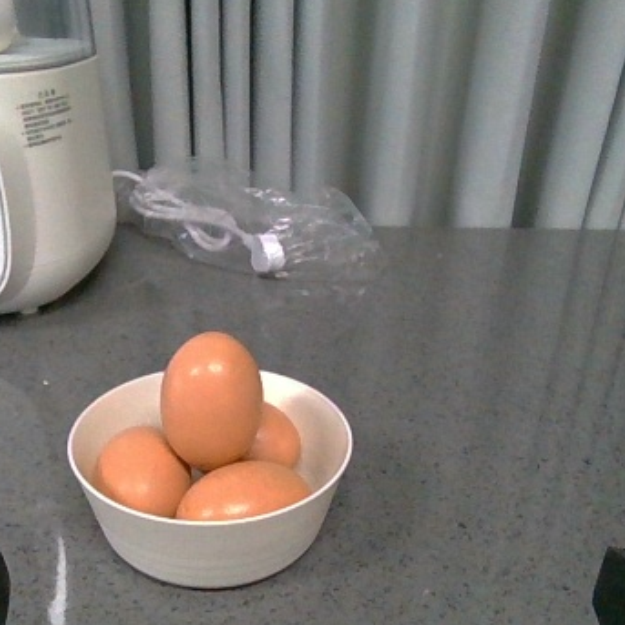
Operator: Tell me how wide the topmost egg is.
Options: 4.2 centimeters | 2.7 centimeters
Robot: 4.2 centimeters
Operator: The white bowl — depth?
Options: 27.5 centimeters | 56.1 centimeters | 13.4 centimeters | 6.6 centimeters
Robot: 27.5 centimeters
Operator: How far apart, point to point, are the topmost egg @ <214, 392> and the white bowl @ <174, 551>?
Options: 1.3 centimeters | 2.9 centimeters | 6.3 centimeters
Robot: 6.3 centimeters
